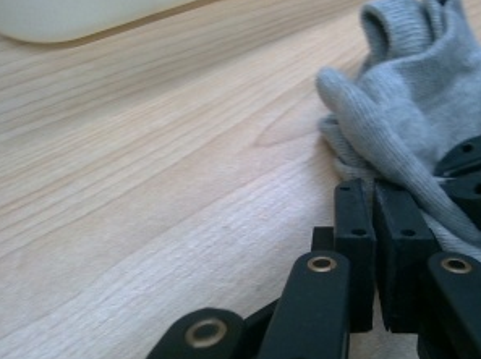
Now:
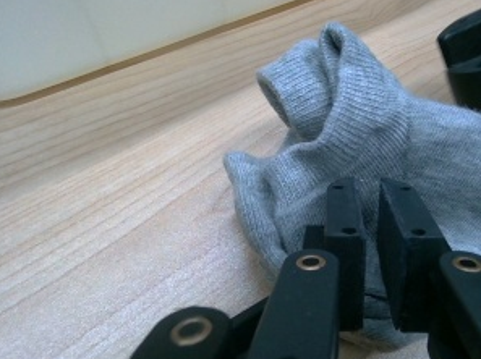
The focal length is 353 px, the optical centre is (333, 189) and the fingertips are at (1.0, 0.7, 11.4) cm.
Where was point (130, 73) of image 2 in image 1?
[175, 21]
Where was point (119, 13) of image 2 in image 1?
out of view
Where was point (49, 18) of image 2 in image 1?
out of view
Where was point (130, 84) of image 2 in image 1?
[176, 31]
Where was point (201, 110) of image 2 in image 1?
[243, 57]
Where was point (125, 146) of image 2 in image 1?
[173, 86]
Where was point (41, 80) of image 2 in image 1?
[95, 22]
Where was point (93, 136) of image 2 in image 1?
[143, 76]
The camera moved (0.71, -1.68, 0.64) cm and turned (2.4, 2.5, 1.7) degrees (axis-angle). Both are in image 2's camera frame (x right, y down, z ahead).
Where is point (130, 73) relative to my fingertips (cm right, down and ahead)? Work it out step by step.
In image 1: (175, 21)
Lens distortion: small
With the camera's turn undone = (175, 21) rotated by (-2.4, -2.5, -1.7) degrees = (155, 40)
Parallax in y = 40 - 73 = -33 px
Pixels from centre = 40 - 189 = -149 px
Depth = (focal length × move down - pixels from centre × move ahead) / parallax = (353 × (-1.68) - (-149) × 0.64) / (-33) = (-593.04 - (-95.36)) / (-33) = -497.68 / (-33) = 15.1 cm
Right of the camera = (x - centre x) × depth / focal length = (130 - 333) × 15.1 / 353 = -8.7 cm
Down from the camera = (y - centre y) × depth / focal length = (73 - 189) × 15.1 / 353 = -5.0 cm
From the fingertips = (right, down, depth) - fingertips = (-8.7, -5.0, 15.1) - (1.0, 0.7, 11.4) = (-9.7, -5.7, 3.7) cm
If I closed now, would that point be between the fingertips? no
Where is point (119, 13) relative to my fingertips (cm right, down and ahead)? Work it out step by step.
In image 1: out of view, so can't triangulate
Depth ≈ 13.4 cm
Right of the camera ≈ -8.3 cm
Down from the camera ≈ -6.8 cm
From the fingertips = (right, down, depth) - fingertips = (-8.3, -6.8, 13.4) - (1.0, 0.7, 11.4) = (-9.3, -7.5, 2.0) cm
If I closed now, would that point be between the fingertips? no
